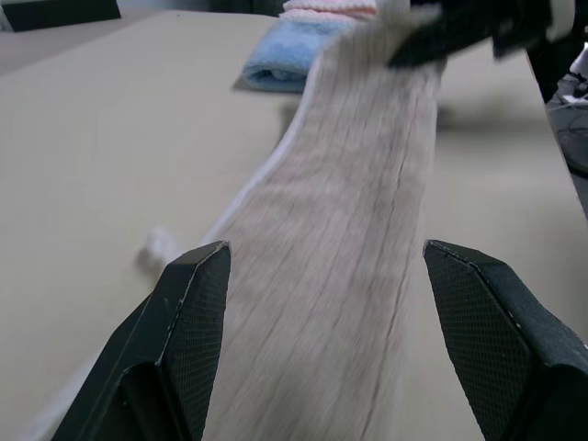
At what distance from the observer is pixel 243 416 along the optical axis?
0.403 ft

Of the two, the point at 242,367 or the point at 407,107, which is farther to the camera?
the point at 407,107

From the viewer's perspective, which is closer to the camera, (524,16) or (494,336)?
(494,336)

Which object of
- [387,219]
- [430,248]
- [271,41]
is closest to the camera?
[430,248]

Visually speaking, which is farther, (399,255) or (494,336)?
(399,255)

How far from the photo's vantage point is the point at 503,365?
0.215 feet

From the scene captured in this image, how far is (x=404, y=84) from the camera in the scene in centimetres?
26.4

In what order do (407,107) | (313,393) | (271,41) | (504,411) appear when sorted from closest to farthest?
(504,411)
(313,393)
(407,107)
(271,41)

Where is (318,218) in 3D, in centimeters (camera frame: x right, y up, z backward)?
(1.3, 0.2, -19.6)

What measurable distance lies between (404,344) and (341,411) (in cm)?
3.7

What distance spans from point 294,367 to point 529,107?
326mm

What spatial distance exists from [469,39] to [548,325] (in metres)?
0.242

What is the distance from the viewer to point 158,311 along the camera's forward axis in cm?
6.6

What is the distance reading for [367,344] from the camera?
0.465 ft

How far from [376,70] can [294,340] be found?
0.708 ft

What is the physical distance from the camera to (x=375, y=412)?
0.123 meters

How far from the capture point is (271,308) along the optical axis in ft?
0.509

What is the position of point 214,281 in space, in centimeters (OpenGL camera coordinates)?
(-1.9, -1.4, -8.6)

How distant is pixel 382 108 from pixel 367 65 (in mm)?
42

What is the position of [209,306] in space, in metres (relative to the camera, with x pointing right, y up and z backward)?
(-0.019, -0.019, -0.080)

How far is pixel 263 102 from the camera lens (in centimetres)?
34.4

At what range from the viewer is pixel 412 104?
255 millimetres

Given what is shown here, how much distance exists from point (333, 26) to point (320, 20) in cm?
2.2
